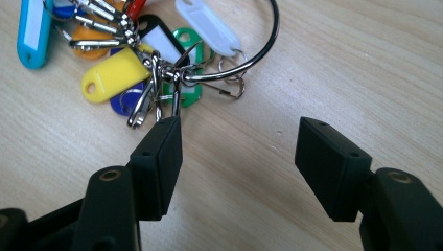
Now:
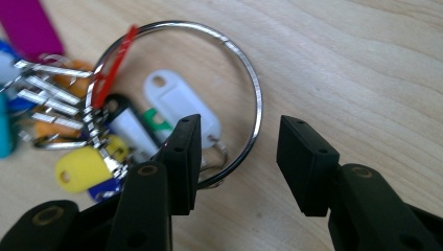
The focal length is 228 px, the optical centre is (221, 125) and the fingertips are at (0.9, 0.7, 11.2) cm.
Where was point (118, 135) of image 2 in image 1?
[148, 47]
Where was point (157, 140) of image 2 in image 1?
[183, 53]
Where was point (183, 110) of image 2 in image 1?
[207, 28]
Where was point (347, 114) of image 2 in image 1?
[355, 40]
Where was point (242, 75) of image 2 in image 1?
[260, 5]
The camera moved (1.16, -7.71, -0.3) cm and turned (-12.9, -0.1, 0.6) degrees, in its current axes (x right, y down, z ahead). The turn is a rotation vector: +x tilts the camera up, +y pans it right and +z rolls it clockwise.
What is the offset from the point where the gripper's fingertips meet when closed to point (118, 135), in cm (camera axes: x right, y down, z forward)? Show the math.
In image 1: (148, 47)
Lens distortion: small
With the camera's turn undone = (148, 47) rotated by (12.9, 0.1, -0.6) degrees = (139, -15)
Parallax in y = -15 − 135 = -150 px
Pixels from centre = -15 − 125 = -140 px
Depth = (focal length × move down − pixels from centre × move ahead) ÷ parallax = (228 × (-7.71) − (-140) × (-0.3)) ÷ (-150) = (-1757.88 − 42) ÷ (-150) = -1799.88 ÷ (-150) = 12.0 cm
Right of the camera = (x − centre x) × depth ÷ focal length = (118 − 221) × 12.0 ÷ 228 = -5.4 cm
Down from the camera = (y − centre y) × depth ÷ focal length = (135 − 125) × 12.0 ÷ 228 = 0.5 cm
From the fingertips = (right, down, depth) − fingertips = (-5.4, 0.5, 12.0) − (0.9, 0.7, 11.2) = (-6.3, -0.2, 0.8) cm
Between the fingers? no
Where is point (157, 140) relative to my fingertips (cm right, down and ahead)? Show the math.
In image 1: (183, 53)
Lens distortion: small
With the camera's turn undone = (183, 53) rotated by (12.9, 0.1, -0.6) degrees = (178, -8)
Parallax in y = -8 − 140 = -148 px
Pixels from centre = -8 − 125 = -133 px
Depth = (focal length × move down − pixels from centre × move ahead) ÷ parallax = (228 × (-7.71) − (-133) × (-0.3)) ÷ (-148) = (-1757.88 − 39.9) ÷ (-148) = -1797.78 ÷ (-148) = 12.1 cm
Right of the camera = (x − centre x) × depth ÷ focal length = (157 − 221) × 12.1 ÷ 228 = -3.4 cm
Down from the camera = (y − centre y) × depth ÷ focal length = (140 − 125) × 12.1 ÷ 228 = 0.8 cm
From the fingertips = (right, down, depth) − fingertips = (-3.4, 0.8, 12.1) − (0.9, 0.7, 11.2) = (-4.3, 0.1, 0.9) cm
Between the fingers? maybe
